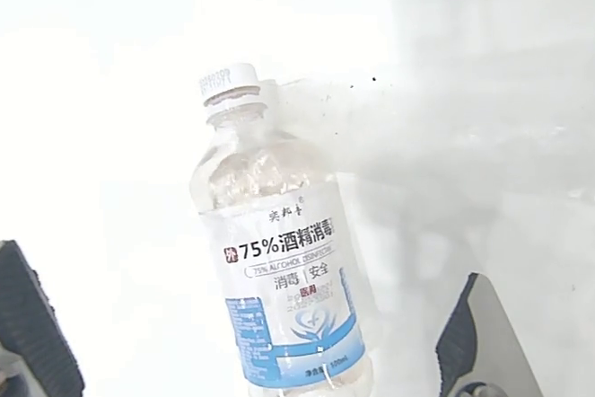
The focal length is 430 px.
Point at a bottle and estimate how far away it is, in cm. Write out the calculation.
Pixel: (268, 198)
Edge pixels: (215, 264), (346, 226)
Size in the image = sqrt((346 - 215)^2 + (264 - 226)^2) = 136 px
Actual size: about 6.4 cm
Distance from the camera = focal length * actual size / size in the image = 430 * 6.4 / 136 = 20.2 cm
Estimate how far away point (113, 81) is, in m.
0.254
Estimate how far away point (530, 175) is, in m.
0.219
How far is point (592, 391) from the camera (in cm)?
23.4
